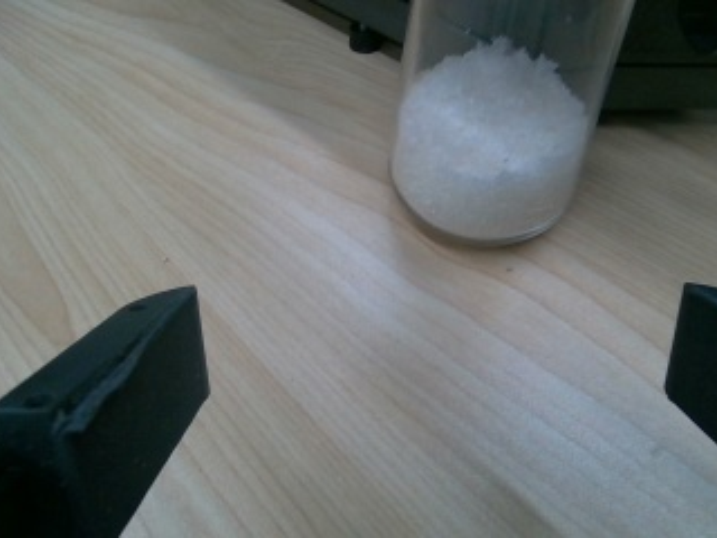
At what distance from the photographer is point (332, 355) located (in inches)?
6.69

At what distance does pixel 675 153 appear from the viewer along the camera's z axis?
8.37 inches

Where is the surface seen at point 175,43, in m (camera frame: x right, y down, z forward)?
(-0.108, -0.134, 0.296)

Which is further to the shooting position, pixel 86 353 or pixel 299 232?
pixel 299 232

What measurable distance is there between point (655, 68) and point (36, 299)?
10.74 inches

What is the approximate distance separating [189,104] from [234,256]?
4.32 inches

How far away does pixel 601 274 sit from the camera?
0.589 feet

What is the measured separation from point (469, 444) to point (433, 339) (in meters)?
0.04

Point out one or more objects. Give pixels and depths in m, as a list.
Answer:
- white jar (491, 135): 0.164 m

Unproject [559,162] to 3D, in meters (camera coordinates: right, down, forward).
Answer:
(0.072, -0.038, 0.169)

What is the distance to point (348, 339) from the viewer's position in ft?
0.57

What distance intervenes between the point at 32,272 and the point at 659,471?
0.771 ft

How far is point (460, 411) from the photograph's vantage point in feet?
0.51

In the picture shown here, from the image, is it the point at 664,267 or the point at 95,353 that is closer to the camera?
the point at 95,353

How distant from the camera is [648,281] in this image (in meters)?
0.18

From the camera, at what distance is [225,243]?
20.1 centimetres

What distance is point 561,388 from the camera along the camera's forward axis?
0.514 feet

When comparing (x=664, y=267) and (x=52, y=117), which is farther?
(x=52, y=117)
